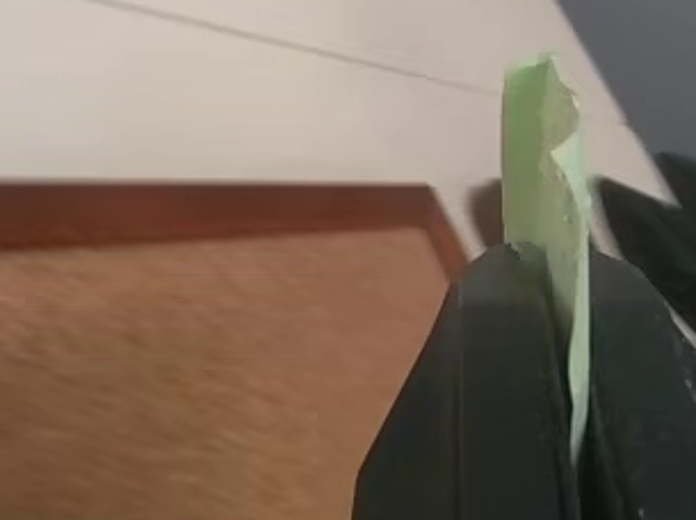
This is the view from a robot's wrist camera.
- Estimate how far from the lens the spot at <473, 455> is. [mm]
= 64
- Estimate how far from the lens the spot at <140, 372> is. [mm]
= 219
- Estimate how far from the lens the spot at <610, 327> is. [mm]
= 73
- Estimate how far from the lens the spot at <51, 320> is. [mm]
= 211
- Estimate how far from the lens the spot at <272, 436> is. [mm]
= 237
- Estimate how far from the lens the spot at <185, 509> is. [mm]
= 209
